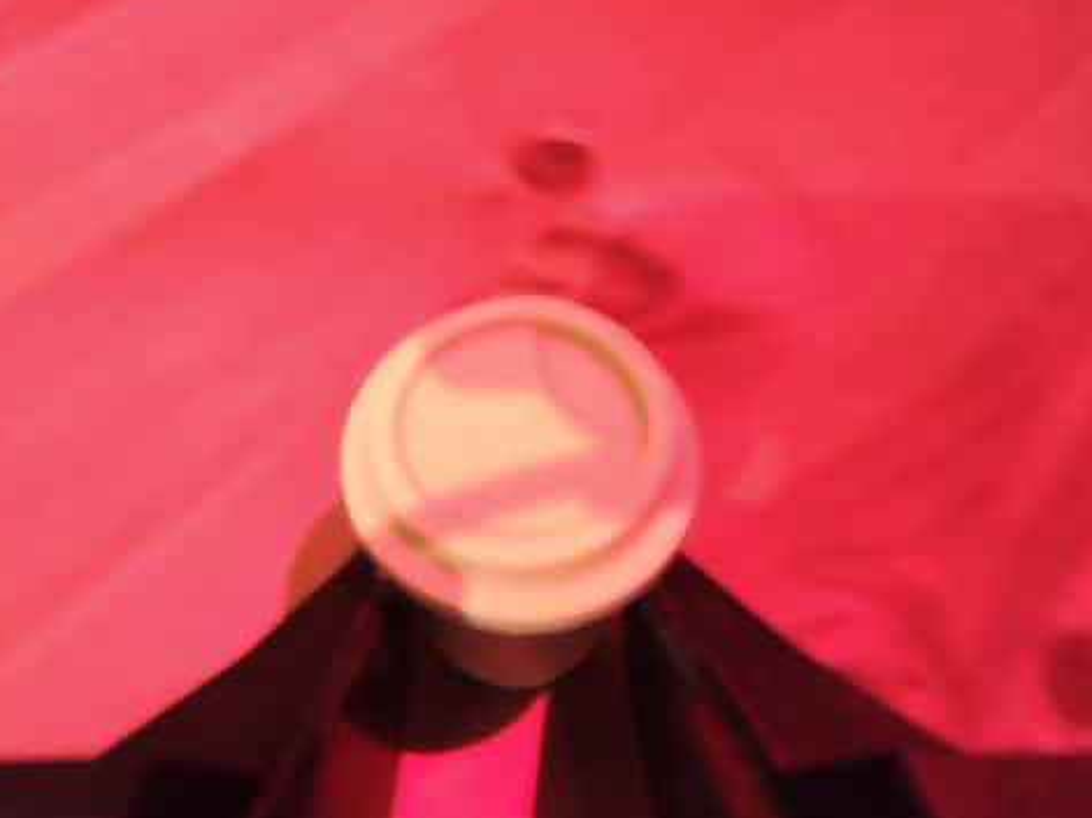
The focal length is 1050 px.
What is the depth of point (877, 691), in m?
0.136
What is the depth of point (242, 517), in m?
0.142
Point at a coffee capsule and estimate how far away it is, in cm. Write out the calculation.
Location: (521, 465)
Endpoints: (412, 332), (627, 600)
Apparent size = sqrt((627 - 412)^2 + (600 - 332)^2) = 344 px
Actual size: about 3.5 cm
Depth = focal length * actual size / apparent size = 1050 * 3.5 / 344 = 10.7 cm
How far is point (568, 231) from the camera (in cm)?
17.6
